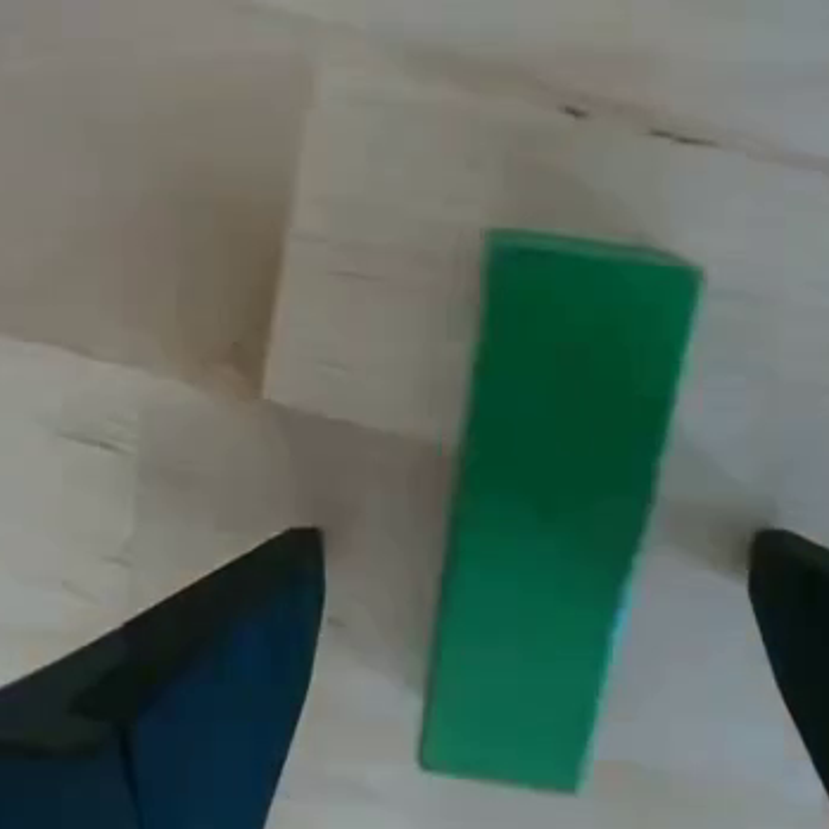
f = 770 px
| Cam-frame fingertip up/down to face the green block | Up. |
